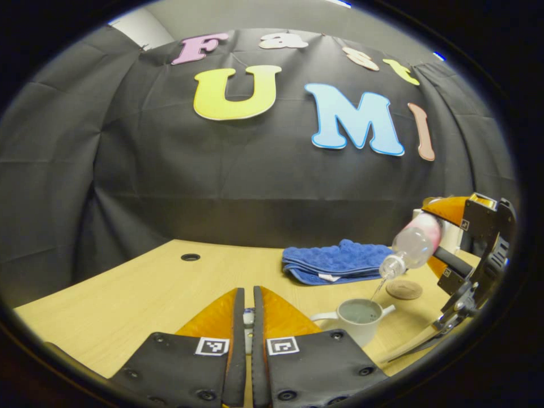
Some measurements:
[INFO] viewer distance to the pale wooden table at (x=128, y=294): 21.0cm
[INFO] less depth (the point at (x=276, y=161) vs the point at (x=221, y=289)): the point at (x=221, y=289)
